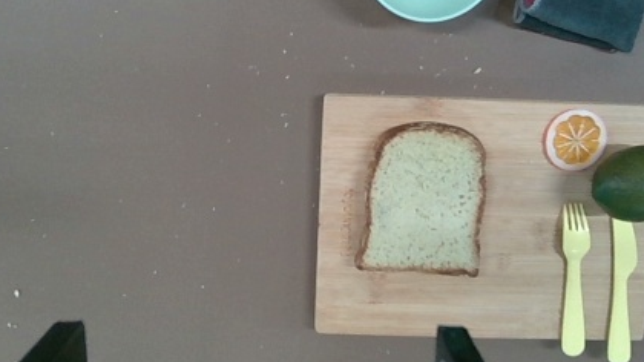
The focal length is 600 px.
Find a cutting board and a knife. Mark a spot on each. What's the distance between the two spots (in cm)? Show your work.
Cutting board: at (511, 301), depth ≈ 57.7 cm
Knife: at (624, 236), depth ≈ 55.8 cm
Gap across the image ≈ 12.1 cm
Depth gap = 57.7 - 55.8 = 1.9 cm
Total distance = √(gap across the image² + depth gap²) = √(12.1² + 1.9²) = 12.2 cm
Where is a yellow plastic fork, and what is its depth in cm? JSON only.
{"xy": [575, 240], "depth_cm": 55.2}
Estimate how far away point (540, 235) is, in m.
0.56
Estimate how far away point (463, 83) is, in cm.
55.0
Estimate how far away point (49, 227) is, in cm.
57.7
